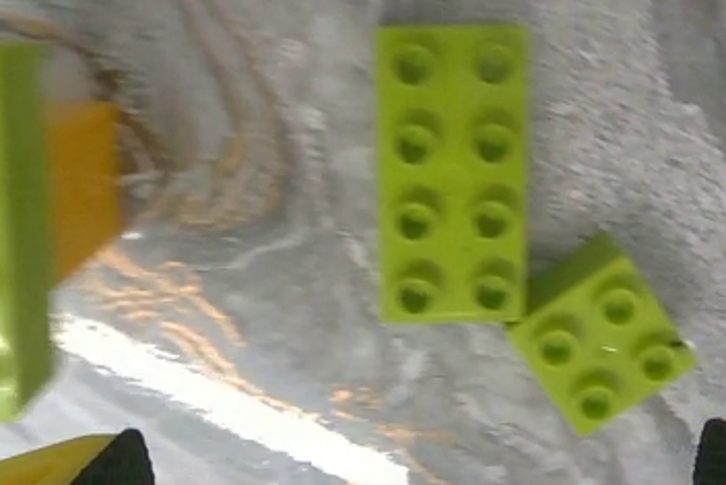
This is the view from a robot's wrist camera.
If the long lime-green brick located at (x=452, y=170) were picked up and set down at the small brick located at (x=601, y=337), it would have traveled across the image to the right.
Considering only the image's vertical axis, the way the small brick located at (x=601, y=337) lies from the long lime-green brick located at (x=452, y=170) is down.
